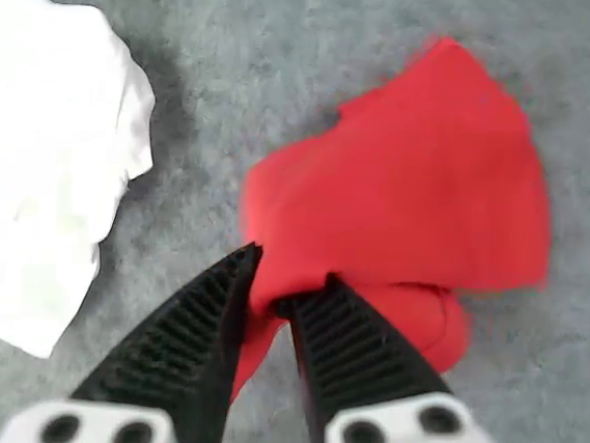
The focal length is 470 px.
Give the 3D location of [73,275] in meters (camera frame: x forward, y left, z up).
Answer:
(0.282, 0.134, -0.032)

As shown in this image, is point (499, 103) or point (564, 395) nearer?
point (499, 103)

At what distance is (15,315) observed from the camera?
287 millimetres

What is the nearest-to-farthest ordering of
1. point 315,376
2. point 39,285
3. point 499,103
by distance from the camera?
point 315,376
point 499,103
point 39,285

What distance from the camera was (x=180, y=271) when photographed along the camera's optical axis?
28.2cm

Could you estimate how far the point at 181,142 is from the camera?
0.271m

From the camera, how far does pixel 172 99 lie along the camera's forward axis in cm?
26.7

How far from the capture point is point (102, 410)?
0.077 m

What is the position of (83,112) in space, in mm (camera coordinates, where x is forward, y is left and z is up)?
(266, 121, 62)

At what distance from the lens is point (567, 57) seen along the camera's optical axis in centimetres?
26.6

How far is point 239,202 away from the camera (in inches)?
10.87

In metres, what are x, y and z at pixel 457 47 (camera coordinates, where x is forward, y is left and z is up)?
(0.259, -0.089, 0.096)

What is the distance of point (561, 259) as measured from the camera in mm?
285

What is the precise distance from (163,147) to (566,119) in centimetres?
23.2

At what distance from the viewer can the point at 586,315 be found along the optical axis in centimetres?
29.1

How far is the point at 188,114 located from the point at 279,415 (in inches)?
7.56

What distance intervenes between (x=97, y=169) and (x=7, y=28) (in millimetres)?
93

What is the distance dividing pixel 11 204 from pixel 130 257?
75mm

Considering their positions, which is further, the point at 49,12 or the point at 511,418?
the point at 511,418

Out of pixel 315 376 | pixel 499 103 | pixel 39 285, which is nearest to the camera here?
pixel 315 376

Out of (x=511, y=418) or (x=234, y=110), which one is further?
(x=511, y=418)

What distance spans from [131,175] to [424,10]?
191mm
